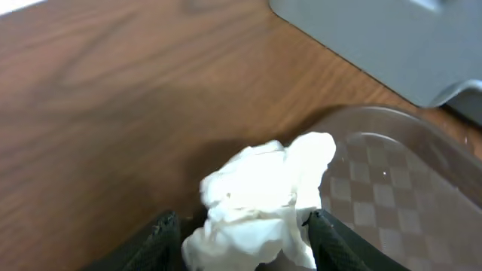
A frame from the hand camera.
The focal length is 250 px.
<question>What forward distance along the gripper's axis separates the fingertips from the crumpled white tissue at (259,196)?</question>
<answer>0.5 cm</answer>
